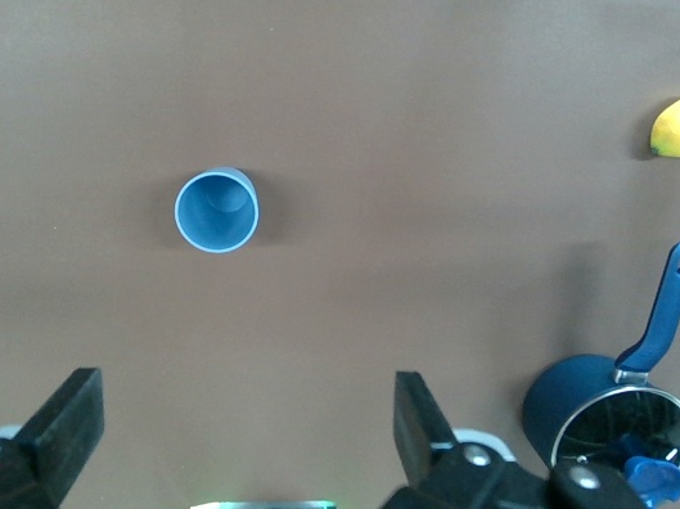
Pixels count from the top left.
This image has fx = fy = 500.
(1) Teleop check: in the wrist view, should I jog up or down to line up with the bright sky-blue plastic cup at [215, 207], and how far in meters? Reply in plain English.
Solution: Moving 0.007 m up aligns it.
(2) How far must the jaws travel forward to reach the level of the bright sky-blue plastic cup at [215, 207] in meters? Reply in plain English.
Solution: I'd say 0.406 m.
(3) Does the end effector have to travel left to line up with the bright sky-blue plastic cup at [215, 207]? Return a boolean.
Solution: True
